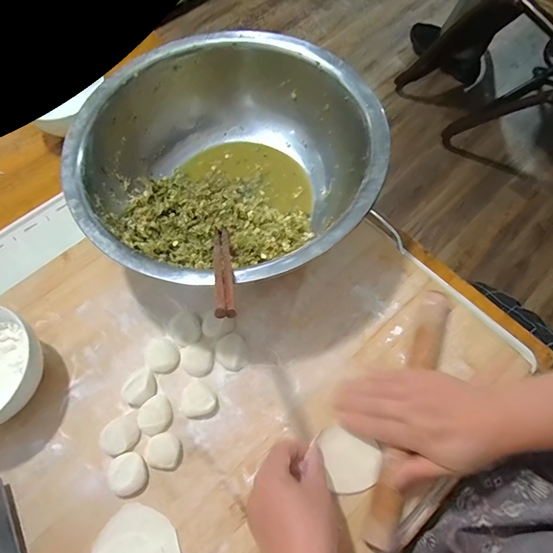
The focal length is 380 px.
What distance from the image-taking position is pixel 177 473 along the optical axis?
1.233 ft

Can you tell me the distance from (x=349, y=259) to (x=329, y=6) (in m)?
1.597

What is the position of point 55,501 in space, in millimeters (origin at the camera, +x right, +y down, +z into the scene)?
(-217, 221, 369)

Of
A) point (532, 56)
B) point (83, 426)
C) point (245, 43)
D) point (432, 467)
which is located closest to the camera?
point (432, 467)

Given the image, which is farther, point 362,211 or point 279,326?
point 279,326

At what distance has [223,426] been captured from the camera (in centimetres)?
39.3

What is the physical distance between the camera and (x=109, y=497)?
0.369 meters

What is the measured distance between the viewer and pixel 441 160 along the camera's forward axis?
4.131 feet

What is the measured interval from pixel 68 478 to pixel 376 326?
359 millimetres

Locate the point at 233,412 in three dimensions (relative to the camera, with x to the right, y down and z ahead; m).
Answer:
(-0.046, 0.144, 0.399)

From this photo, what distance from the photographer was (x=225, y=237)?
0.434m

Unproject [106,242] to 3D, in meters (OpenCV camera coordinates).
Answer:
(-0.161, -0.032, 0.354)

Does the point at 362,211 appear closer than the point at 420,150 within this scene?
Yes

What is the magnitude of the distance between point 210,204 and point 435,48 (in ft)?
4.286

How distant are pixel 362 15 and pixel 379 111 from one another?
1567mm

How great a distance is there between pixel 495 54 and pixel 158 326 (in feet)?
6.169

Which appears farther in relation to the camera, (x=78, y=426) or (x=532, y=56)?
(x=532, y=56)

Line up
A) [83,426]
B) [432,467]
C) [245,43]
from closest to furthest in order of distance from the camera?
[432,467], [83,426], [245,43]

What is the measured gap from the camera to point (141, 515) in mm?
361

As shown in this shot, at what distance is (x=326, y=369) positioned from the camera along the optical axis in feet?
1.352

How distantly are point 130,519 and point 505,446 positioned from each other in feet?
1.134

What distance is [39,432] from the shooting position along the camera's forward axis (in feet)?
1.290

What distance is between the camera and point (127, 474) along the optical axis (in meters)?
0.359
